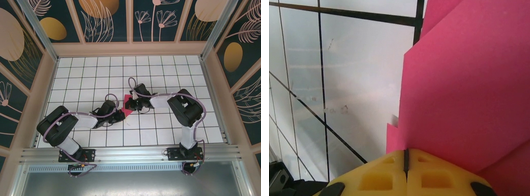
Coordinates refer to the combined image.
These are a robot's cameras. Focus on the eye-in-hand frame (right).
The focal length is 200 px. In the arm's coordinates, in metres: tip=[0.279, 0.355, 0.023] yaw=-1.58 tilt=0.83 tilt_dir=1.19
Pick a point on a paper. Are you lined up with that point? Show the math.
Paper: pixel (484, 75)
Where the gripper would land if it went straight down: (422, 152)
Offset right in the picture ≈ 0.033 m
Offset up in the picture ≈ 0.041 m
Picture right, in the arm's axes = (cos(yaw), sin(yaw)) = (cos(-1.58), sin(-1.58)) = (-0.009, -1.000)
Picture up, in the arm's axes = (-sin(yaw), cos(yaw)) = (1.000, -0.009)
Move = offset right * picture right + offset up * picture up = 0.033 * (-0.009, -1.000) + 0.041 * (1.000, -0.009) = (0.041, -0.033) m
Target = tip + move = (0.279, 0.355) + (0.041, -0.033) = (0.320, 0.322) m
Distance to move = sqrt(0.041^2 + (-0.033)^2) = 0.053 m
Lined up (within 0.02 m)? 0.053 >= 0.02, so no
